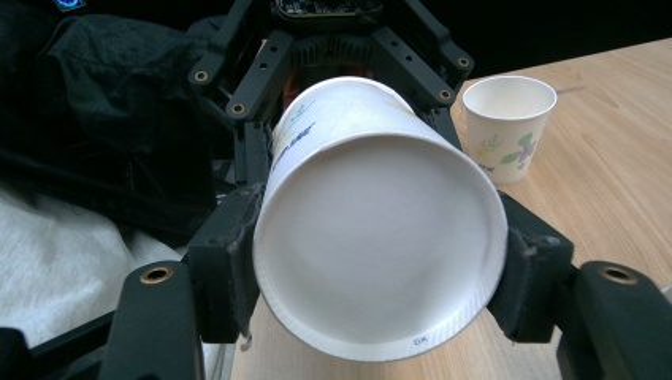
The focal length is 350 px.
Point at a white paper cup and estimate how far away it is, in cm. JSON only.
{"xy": [381, 231], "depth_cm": 7.3}
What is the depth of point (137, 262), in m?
0.30
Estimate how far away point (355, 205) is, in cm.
7.1
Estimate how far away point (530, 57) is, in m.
0.64
